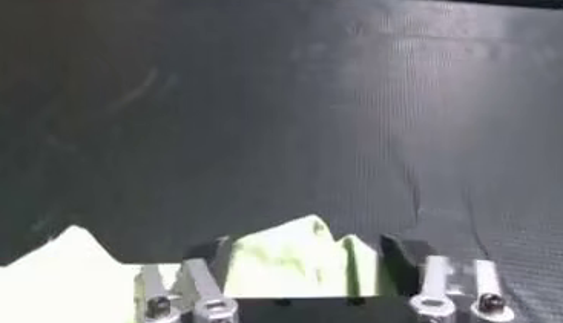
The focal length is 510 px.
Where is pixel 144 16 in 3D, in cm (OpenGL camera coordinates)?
(-11.8, 12.6, -43.0)

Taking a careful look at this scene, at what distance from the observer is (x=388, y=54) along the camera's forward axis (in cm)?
37.8

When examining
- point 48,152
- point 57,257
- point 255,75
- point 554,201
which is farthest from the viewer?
point 255,75

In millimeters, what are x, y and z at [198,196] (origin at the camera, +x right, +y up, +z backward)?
(-44, -19, -273)

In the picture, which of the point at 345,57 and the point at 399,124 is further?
the point at 345,57

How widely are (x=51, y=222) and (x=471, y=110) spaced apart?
25.9 centimetres

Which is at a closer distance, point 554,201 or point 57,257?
point 57,257

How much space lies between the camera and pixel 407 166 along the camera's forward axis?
0.29 m

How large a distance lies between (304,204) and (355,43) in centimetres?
17.3

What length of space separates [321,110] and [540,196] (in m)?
0.14

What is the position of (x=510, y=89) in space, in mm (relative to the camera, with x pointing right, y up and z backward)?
(158, 50, -344)

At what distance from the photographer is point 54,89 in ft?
1.15

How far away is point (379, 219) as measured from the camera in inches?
10.23

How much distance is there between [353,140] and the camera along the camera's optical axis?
0.31 meters

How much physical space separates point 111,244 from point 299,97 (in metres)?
0.16

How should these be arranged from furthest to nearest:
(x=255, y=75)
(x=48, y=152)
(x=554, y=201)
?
(x=255, y=75)
(x=48, y=152)
(x=554, y=201)

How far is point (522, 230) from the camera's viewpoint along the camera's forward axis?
0.25 metres

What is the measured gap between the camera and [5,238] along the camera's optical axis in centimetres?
25.5

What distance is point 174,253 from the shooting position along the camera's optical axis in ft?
0.81

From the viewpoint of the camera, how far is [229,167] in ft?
0.95

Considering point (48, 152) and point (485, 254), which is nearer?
point (485, 254)

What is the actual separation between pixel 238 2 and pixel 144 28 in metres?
0.09

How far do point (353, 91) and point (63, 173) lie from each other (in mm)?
191
